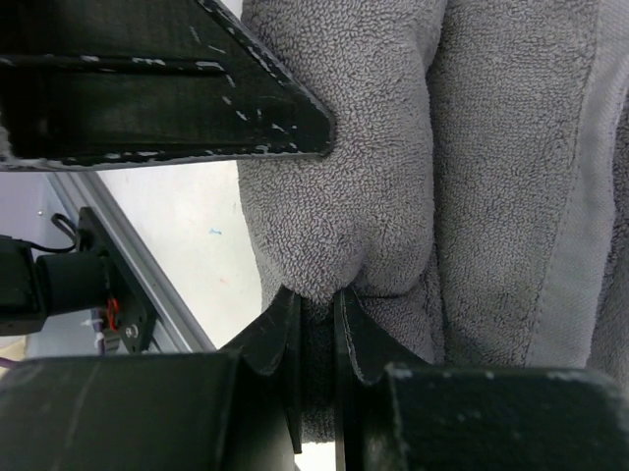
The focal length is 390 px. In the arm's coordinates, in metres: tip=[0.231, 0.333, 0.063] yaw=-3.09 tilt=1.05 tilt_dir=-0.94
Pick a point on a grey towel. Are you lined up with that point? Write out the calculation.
Grey towel: pixel (511, 147)
Where the gripper would land if lowered vertically: (318, 288)
Error right in the picture ~ 0.058 m
Error up in the picture ~ 0.052 m
Picture right, in the arm's axes = (cos(yaw), sin(yaw)) = (cos(-3.09), sin(-3.09)) = (-0.999, -0.052)
Picture up, in the arm's axes = (-sin(yaw), cos(yaw)) = (0.052, -0.999)
Move = error right * picture right + error up * picture up = 0.058 * (-0.999, -0.052) + 0.052 * (0.052, -0.999) = (-0.055, -0.055) m
Target = tip + move = (0.231, 0.333) + (-0.055, -0.055) = (0.176, 0.278) m
Distance to move = sqrt((-0.055)**2 + (-0.055)**2) = 0.078 m
Lined up (within 0.02 m)? 0.078 >= 0.02, so no
